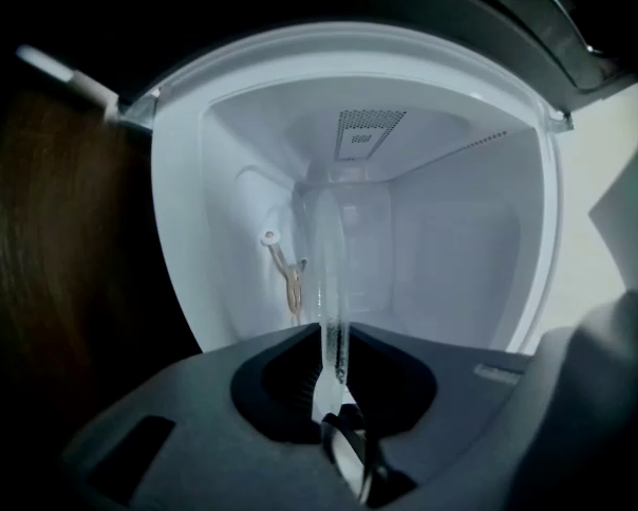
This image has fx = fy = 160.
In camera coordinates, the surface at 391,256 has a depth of 32.3 cm.
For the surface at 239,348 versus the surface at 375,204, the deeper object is the surface at 375,204.
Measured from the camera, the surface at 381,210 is 29.9 cm away.
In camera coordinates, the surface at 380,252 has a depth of 32.1 cm.
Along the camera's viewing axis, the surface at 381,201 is 29.4 cm out.
